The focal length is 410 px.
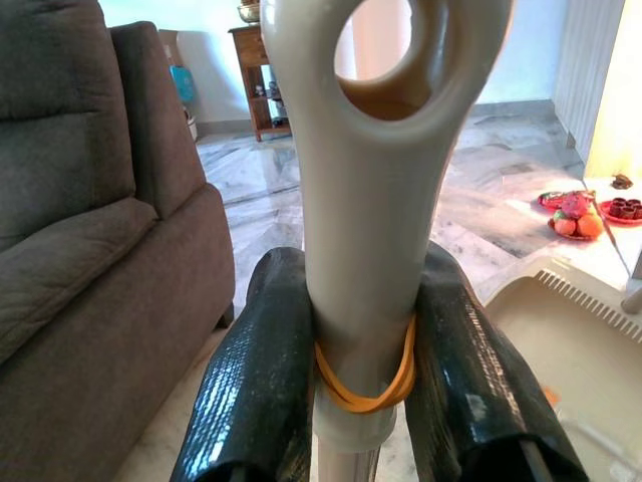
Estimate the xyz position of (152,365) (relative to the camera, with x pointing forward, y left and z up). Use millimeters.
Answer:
(872, 367, -270)

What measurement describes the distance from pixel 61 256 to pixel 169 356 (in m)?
0.33

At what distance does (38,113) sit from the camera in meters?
0.79

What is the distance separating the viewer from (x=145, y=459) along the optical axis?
944mm

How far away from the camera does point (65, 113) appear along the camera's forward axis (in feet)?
2.60

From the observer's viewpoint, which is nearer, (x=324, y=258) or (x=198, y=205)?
(x=324, y=258)

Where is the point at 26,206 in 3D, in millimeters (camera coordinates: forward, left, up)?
(817, 597, 63)

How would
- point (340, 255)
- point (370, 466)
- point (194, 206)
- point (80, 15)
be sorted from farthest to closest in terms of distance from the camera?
point (194, 206) > point (80, 15) > point (370, 466) > point (340, 255)

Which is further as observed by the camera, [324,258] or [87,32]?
[87,32]

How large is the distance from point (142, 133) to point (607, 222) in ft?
4.90

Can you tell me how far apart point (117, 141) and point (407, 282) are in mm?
895

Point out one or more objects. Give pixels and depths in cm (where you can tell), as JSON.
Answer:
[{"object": "orange rubber band", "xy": [363, 399]}, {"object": "cream broom handle", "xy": [361, 250], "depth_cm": 6.3}]

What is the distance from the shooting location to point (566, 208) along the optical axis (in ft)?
4.64

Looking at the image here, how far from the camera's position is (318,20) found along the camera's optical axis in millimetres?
77

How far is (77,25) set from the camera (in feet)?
2.56

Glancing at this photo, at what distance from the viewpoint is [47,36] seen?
0.77 metres

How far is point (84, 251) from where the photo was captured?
75.4cm

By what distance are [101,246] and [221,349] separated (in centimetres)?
81.4
